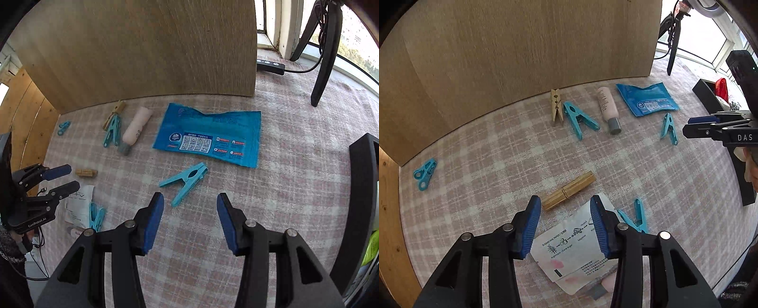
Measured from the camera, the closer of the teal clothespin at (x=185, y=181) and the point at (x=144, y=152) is the teal clothespin at (x=185, y=181).
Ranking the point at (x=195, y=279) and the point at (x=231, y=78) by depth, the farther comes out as the point at (x=231, y=78).
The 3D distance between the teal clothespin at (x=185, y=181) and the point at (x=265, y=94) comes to 15.4 centimeters.
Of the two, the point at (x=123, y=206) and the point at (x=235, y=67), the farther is the point at (x=123, y=206).
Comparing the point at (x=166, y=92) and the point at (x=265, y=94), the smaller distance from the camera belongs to the point at (x=265, y=94).
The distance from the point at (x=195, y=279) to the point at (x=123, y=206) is 12.8 centimeters.
